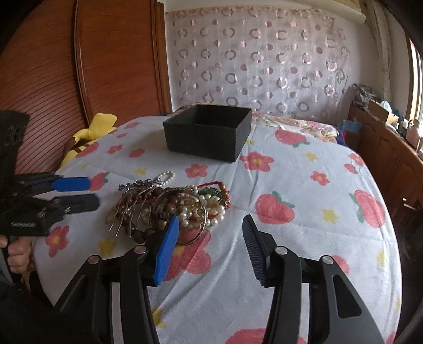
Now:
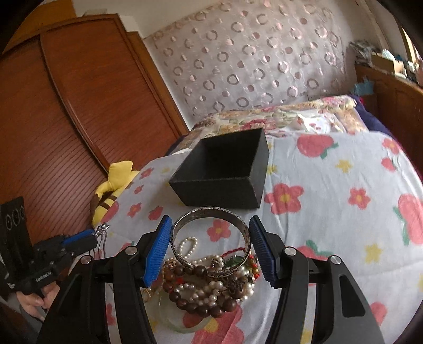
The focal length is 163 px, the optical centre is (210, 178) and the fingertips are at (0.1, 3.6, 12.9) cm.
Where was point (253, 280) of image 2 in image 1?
[225, 208]
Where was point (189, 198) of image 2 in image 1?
[174, 143]
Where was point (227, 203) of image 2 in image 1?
[207, 153]
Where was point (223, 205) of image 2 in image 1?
[203, 154]
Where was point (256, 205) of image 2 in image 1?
[233, 159]
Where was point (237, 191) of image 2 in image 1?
[221, 140]
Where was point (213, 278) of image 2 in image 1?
[185, 197]
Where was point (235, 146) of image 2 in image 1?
[227, 110]
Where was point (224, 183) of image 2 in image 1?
[213, 130]
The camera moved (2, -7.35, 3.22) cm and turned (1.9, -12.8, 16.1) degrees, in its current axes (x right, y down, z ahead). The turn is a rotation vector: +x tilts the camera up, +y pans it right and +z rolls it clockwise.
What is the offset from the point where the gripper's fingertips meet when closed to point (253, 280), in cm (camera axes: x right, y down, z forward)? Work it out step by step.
Same point in image 1: (225, 208)
Lens distortion: too large to triangulate
Estimated depth ≈ 13.0 cm
Right of the camera ≈ 4.1 cm
Down from the camera ≈ 9.7 cm
From the fingertips = (right, down, depth) − fingertips = (4.1, 9.7, 13.0) − (0.1, 3.6, 12.9) = (4.0, 6.1, 0.1) cm
Between the fingers? no
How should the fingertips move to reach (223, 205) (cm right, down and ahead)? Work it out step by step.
Same point in image 1: (203, 154)
Lens distortion: small
With the camera's turn undone = (203, 154) rotated by (-1.9, 12.8, -16.1) degrees = (233, 157)
Disparity in y = 157 − 205 = -48 px
Pixels from centre = 157 − 178 = -21 px
Depth = (focal length × move down − pixels from centre × move ahead) / disparity = (163 × (-7.35) − (-21) × 3.22) / (-48) = (-1198.05 − (-67.62)) / (-48) = -1130.43 / (-48) = 23.6 cm
Right of the camera = (x − centre x) × depth / focal length = (223 − 210) × 23.6 / 163 = 1.9 cm
Down from the camera = (y − centre y) × depth / focal length = (205 − 178) × 23.6 / 163 = 3.9 cm
From the fingertips = (right, down, depth) − fingertips = (1.9, 3.9, 23.6) − (0.1, 3.6, 12.9) = (1.8, 0.3, 10.7) cm
Between the fingers? no
